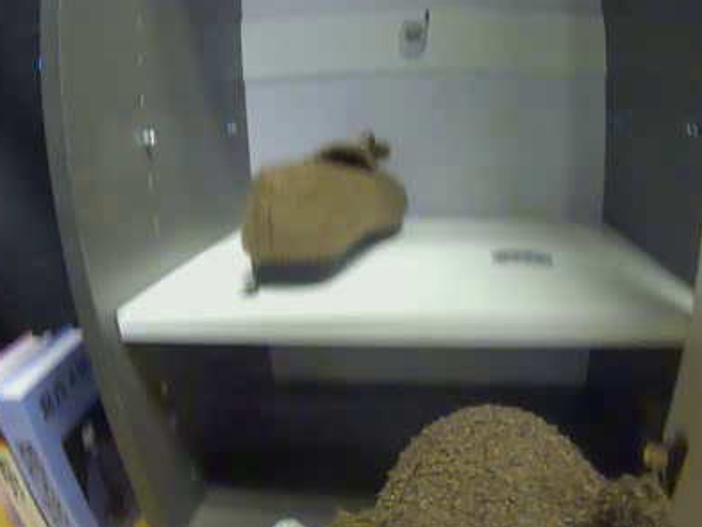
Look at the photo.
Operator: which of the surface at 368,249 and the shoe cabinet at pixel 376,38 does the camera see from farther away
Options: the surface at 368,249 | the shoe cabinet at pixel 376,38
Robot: the shoe cabinet at pixel 376,38
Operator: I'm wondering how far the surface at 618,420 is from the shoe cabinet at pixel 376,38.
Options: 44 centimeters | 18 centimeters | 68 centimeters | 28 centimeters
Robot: 44 centimeters
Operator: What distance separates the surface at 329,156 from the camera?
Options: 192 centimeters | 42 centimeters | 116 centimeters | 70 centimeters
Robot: 42 centimeters
